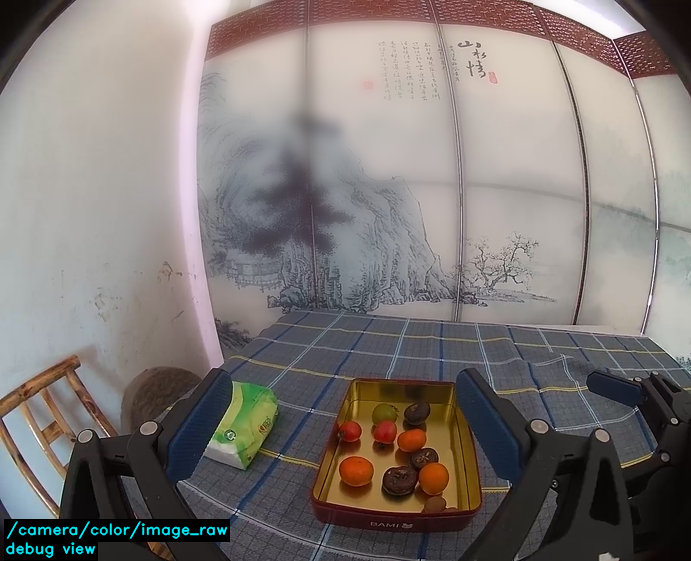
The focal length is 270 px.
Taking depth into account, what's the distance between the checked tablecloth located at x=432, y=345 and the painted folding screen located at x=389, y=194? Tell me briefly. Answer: roughly 48.8 centimeters
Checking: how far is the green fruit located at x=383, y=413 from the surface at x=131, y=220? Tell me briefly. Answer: ~99.9 centimeters
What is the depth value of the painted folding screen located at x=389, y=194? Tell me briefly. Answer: 80.5 centimeters from the camera.
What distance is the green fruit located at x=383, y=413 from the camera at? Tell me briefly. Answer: About 35.7 centimeters.
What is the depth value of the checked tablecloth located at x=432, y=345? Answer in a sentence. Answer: Its depth is about 61.4 centimeters.
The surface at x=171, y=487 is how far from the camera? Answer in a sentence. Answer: Its depth is about 4.0 centimeters.
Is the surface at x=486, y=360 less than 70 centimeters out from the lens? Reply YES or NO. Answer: YES.
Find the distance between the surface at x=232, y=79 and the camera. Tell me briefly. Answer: About 74.4 centimeters.
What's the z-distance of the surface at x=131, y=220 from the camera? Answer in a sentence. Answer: It's about 70.8 centimeters away.
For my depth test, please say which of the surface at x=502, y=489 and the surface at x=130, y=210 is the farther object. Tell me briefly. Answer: The surface at x=130, y=210.
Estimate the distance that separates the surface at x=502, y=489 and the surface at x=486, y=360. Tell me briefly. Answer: Around 34.5 centimeters.
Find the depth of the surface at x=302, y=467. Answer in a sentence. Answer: I'd estimate 29.3 centimeters.
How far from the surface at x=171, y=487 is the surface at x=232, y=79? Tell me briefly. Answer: Just about 122.2 centimeters.
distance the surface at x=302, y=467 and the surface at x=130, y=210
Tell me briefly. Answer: Just about 97.6 centimeters.
